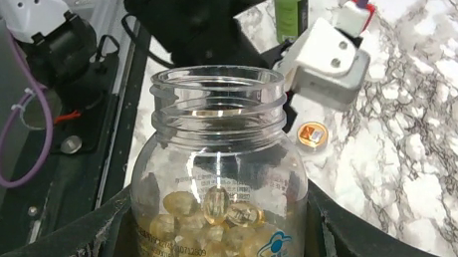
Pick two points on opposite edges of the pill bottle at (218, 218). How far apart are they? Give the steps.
Real span: about 4.6 cm
Edges: (134, 218), (305, 218)
Span in the image = 305 - 134 = 171 px
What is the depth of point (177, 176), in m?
0.095
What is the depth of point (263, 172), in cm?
9.9
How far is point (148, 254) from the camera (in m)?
0.101
